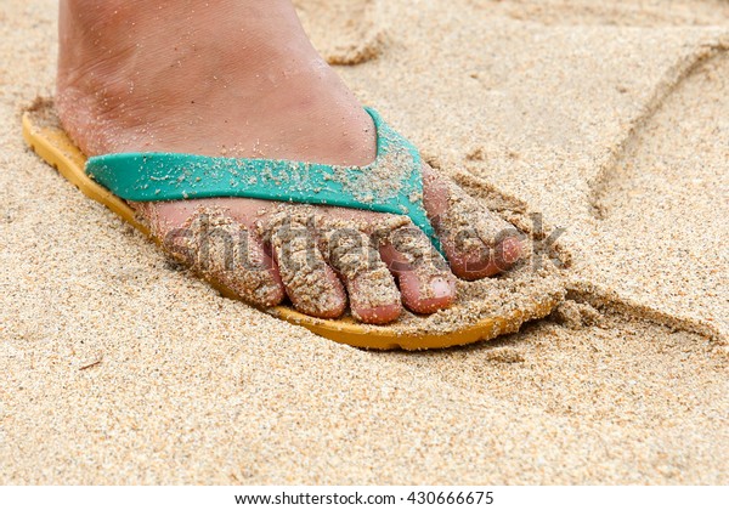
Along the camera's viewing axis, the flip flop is 0.454 m out.
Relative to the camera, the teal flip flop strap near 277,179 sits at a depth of 0.455 m.
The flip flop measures 0.086 m across.
